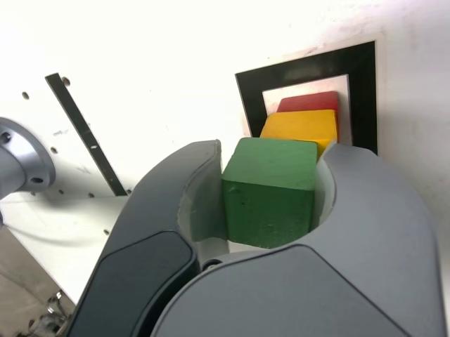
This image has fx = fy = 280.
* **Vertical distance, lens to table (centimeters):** 21.1
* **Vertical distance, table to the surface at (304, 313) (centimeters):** 18.2
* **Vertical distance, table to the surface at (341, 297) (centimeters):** 17.7
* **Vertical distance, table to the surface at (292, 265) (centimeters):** 17.2
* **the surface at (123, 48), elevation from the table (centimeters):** 0.0
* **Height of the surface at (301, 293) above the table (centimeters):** 17.8
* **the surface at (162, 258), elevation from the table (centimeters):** 17.4
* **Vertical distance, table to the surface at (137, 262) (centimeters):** 17.6
